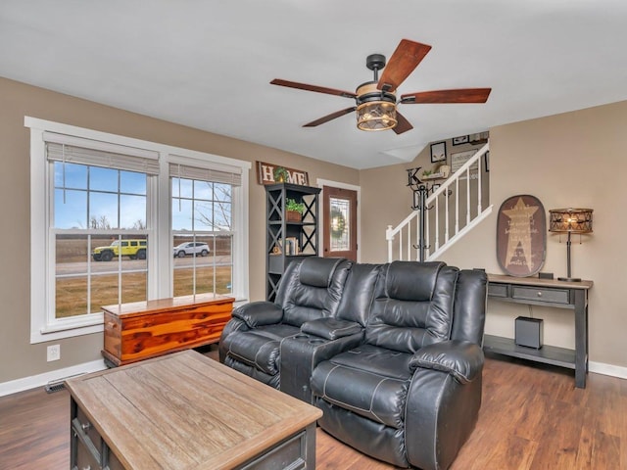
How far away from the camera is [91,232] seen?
3316 millimetres

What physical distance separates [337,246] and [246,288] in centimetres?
198

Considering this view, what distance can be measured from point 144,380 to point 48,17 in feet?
7.03

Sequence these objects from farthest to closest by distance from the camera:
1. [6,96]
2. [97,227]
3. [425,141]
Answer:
[425,141] → [97,227] → [6,96]

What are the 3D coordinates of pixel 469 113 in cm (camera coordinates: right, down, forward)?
(161, -126, 360)

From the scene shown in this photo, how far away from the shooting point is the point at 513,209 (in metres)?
3.85

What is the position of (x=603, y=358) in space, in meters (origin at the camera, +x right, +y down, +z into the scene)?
(2.79, 1.19, 3.35)

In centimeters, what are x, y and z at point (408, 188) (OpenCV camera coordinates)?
(154, -76, 568)

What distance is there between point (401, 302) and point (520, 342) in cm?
179

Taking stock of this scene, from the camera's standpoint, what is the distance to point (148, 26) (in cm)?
212

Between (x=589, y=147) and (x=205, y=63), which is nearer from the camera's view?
(x=205, y=63)

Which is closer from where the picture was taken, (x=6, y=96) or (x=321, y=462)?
(x=321, y=462)

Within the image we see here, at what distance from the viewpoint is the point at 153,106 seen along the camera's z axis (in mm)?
3387

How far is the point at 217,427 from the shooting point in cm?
133

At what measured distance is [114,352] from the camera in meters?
3.15

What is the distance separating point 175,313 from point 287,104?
2.29 meters

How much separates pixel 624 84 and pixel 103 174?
4.75 meters

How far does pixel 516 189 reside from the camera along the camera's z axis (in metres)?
3.87

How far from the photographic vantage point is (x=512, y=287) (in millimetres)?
3389

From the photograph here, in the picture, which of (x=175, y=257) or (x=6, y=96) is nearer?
(x=6, y=96)

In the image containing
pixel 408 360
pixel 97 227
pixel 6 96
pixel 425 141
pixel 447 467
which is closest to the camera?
pixel 447 467

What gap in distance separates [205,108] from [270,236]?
190 centimetres

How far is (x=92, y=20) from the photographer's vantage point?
81.0 inches
